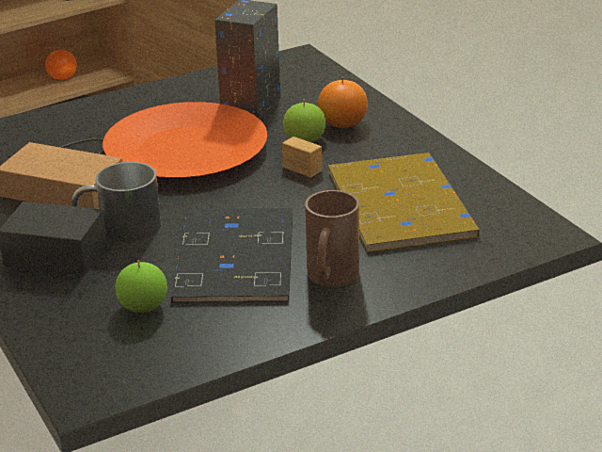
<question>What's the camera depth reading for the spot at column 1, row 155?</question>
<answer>Looks like 6.4 ft.</answer>
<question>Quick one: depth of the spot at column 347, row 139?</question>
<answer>Around 6.4 ft.</answer>
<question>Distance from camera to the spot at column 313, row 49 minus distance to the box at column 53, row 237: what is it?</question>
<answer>by 2.1 ft</answer>
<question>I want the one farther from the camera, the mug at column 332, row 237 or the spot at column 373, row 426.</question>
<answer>The spot at column 373, row 426 is further.</answer>
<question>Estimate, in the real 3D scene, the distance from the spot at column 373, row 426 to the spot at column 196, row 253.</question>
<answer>The distance is about 4.1 ft.</answer>
